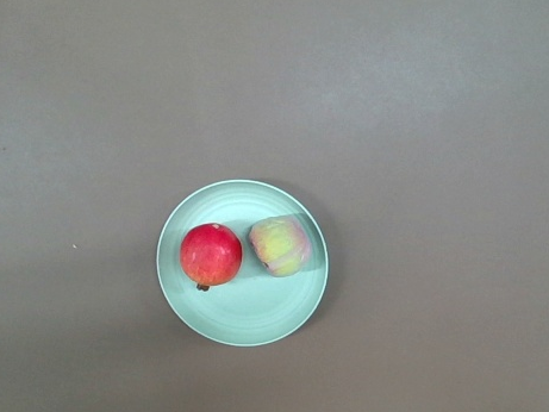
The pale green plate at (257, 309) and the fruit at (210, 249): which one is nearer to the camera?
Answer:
It looks like the fruit is nearer.
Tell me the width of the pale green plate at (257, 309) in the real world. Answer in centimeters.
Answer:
Looks like 22.3 centimeters.
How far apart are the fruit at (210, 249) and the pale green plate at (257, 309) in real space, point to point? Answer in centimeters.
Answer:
About 12.8 centimeters.
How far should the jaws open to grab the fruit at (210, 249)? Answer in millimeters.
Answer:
About 76 millimeters across.
